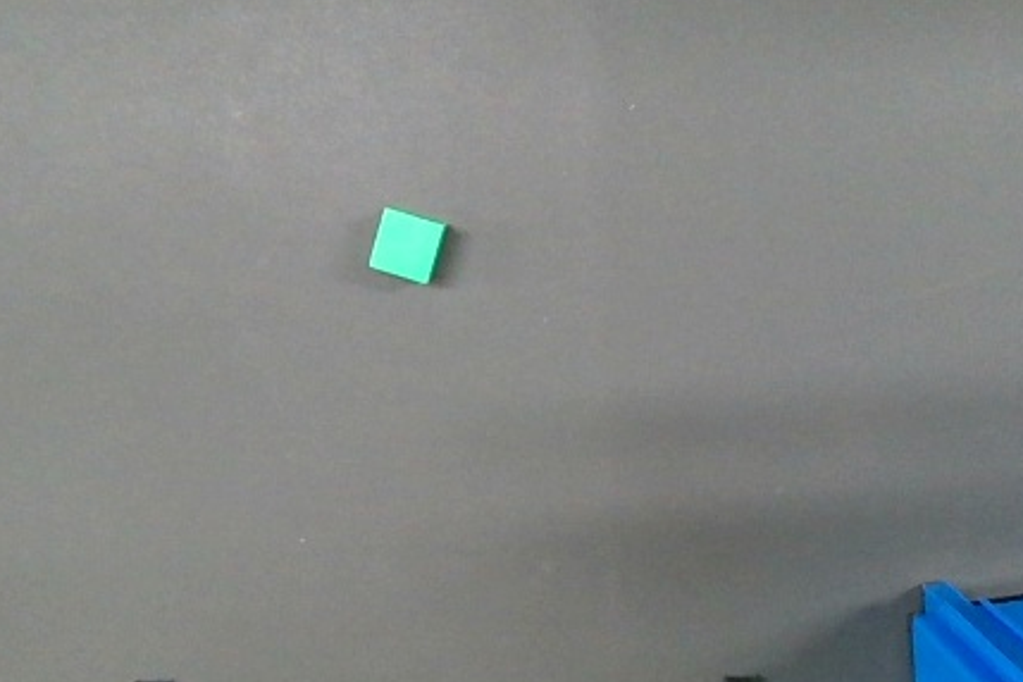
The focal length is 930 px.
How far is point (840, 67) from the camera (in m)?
0.537
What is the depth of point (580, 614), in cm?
61.2
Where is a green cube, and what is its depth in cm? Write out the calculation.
Position in the image: (408, 246)
Endpoints: (376, 237), (440, 256)
Apparent size = √((440 − 376)² + (256 − 237)²) = 67 px
Actual size ≈ 3.8 cm
Distance from the camera = focal length × actual size ÷ apparent size = 930 × 3.8 ÷ 67 = 52.7 cm
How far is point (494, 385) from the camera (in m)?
0.579
